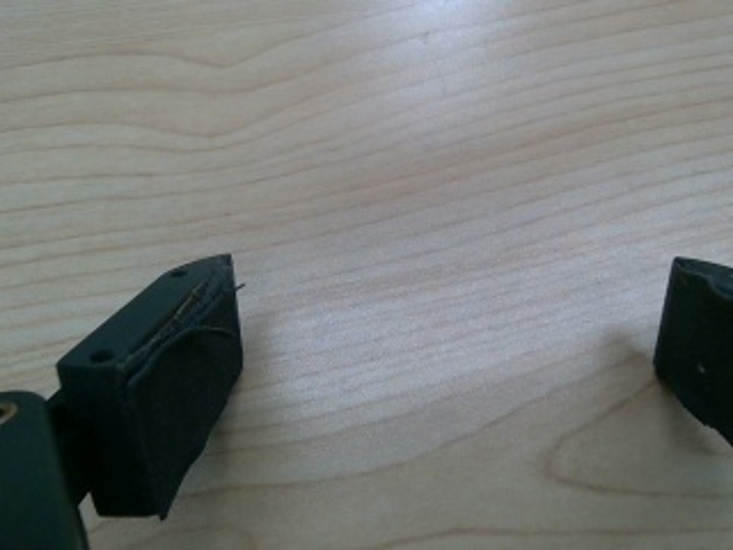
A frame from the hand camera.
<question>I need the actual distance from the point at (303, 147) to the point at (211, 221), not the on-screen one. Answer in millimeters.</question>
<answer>The straight-line distance between the point at (303, 147) and the point at (211, 221) is 29 mm.</answer>
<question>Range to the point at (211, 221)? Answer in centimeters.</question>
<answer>In this image, the depth of the point at (211, 221) is roughly 11.8 cm.</answer>
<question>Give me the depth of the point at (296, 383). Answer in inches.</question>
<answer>Measured from the camera, the point at (296, 383) is 3.9 in away.</answer>
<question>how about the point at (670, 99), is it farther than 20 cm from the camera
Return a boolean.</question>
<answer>False</answer>
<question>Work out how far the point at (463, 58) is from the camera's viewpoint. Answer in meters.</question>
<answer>The range from the camera to the point at (463, 58) is 0.136 m.</answer>
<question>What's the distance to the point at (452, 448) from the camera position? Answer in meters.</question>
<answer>The point at (452, 448) lies at roughly 0.092 m from the camera.</answer>
